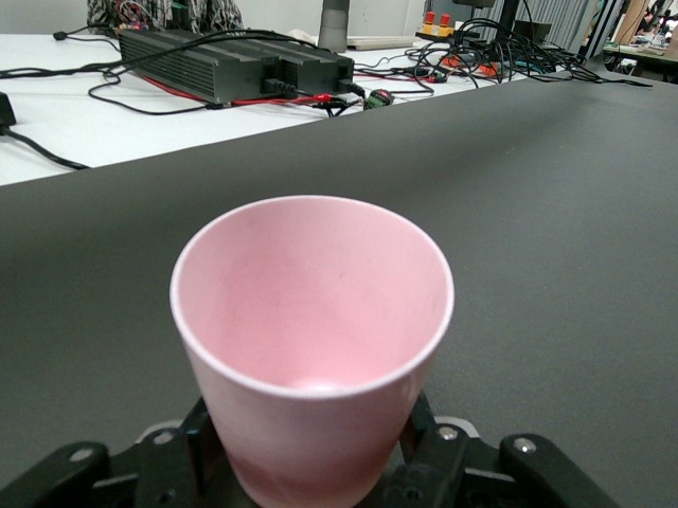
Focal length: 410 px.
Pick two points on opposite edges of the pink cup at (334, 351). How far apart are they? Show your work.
Actual span ~ 5.2 cm
Edge pixels: (188, 351), (433, 351)
Span in the image = 433 - 188 = 245 px
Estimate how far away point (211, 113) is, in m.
0.527
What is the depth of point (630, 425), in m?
0.180
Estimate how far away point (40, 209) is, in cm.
27.8
